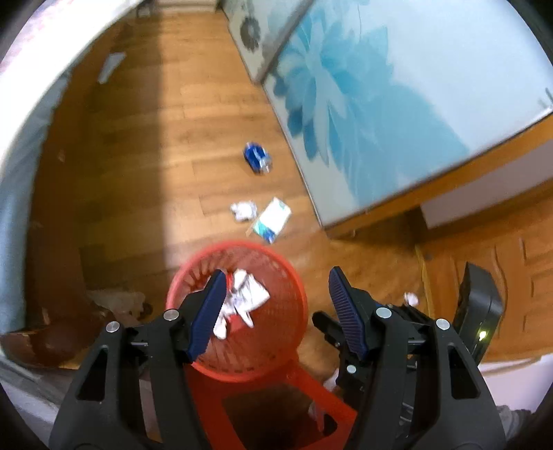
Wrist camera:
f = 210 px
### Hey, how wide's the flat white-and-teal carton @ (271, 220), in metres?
Somewhere near 0.089 metres.

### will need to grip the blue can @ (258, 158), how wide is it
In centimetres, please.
My estimate is 8.1 centimetres.

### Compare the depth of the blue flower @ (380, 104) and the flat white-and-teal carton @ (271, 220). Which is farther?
I'd go with the flat white-and-teal carton.

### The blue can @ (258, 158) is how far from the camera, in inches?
About 27.9 inches from the camera.

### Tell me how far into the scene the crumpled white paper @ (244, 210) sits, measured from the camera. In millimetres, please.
The depth is 661 millimetres.

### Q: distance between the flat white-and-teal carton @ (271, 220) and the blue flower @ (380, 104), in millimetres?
Straight line: 494 millimetres.

